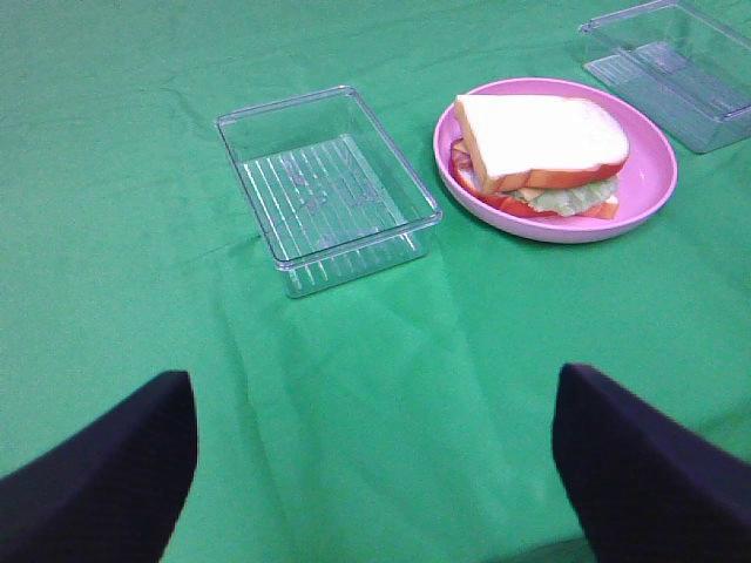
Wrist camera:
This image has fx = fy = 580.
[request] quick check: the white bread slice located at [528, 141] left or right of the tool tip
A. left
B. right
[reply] B
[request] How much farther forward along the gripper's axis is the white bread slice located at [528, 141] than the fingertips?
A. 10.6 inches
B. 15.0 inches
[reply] B
